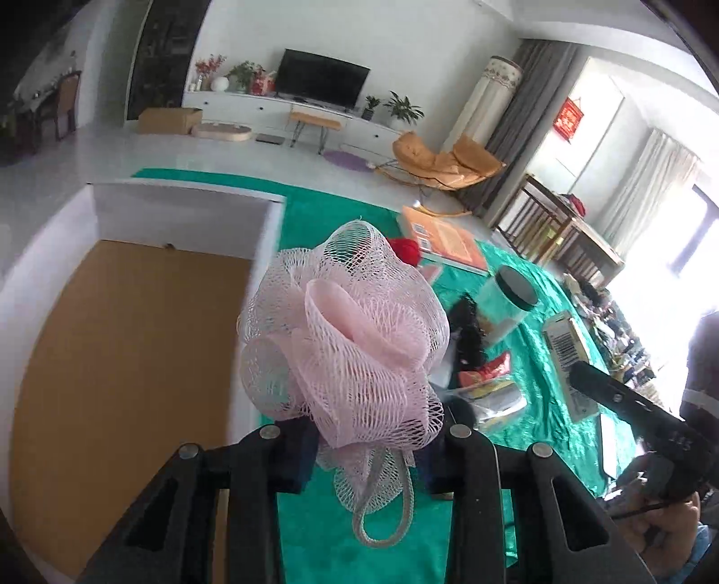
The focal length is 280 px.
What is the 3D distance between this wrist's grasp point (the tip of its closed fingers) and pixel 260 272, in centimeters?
14.4

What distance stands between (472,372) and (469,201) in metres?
2.617

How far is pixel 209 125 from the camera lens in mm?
1897

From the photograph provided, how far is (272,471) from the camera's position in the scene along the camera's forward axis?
6.4cm

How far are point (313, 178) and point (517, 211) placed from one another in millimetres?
1838

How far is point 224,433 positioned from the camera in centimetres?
21.5

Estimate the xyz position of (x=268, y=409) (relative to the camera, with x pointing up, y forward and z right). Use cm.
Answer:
(-3.6, 9.1, -3.4)

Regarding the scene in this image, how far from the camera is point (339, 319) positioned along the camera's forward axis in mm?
90

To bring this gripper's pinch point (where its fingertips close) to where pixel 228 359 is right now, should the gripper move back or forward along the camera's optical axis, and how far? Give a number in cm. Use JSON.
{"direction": "forward", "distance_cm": 13.5}

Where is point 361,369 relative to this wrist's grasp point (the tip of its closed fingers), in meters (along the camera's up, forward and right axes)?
(0.016, -0.047, 0.000)

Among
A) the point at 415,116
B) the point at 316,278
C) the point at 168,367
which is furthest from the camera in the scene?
the point at 415,116

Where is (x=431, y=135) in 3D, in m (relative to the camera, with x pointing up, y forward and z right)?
(1.839, 2.456, 0.717)

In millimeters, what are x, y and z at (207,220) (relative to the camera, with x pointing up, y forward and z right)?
(113, 299, -198)

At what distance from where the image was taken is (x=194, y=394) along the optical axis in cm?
22.4

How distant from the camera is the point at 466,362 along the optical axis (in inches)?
13.70

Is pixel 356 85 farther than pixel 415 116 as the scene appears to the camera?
No

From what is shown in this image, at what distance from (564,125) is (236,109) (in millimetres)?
3043

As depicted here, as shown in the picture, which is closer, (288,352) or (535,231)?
(288,352)

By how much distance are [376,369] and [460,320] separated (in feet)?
1.067

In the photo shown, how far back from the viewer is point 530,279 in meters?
0.710

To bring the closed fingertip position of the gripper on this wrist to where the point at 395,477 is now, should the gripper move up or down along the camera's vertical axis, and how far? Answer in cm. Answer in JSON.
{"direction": "down", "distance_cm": 3.2}

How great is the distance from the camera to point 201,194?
0.273 m

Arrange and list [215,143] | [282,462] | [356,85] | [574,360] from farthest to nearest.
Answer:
[356,85] → [215,143] → [574,360] → [282,462]

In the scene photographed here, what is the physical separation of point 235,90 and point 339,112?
3.590ft

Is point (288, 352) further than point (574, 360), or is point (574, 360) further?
point (574, 360)

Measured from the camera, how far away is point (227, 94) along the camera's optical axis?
5.859ft
